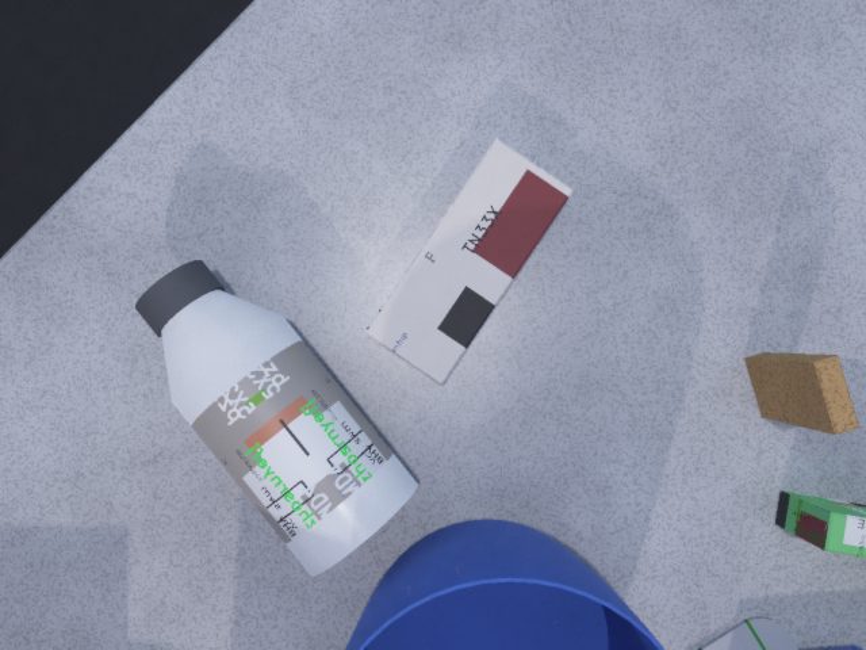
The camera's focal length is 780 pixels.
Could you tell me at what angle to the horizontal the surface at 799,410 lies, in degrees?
90
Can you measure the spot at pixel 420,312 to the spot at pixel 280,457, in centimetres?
7.5
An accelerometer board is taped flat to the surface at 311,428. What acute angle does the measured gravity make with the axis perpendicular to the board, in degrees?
29
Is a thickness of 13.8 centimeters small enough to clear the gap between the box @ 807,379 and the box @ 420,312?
No.
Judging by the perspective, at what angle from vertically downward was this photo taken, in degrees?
1
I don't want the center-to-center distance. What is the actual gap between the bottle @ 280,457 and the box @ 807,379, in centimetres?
13.9
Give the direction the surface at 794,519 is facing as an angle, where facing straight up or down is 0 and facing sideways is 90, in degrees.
90
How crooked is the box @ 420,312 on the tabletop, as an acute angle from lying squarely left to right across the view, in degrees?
56
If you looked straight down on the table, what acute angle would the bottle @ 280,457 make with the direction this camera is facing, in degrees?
37
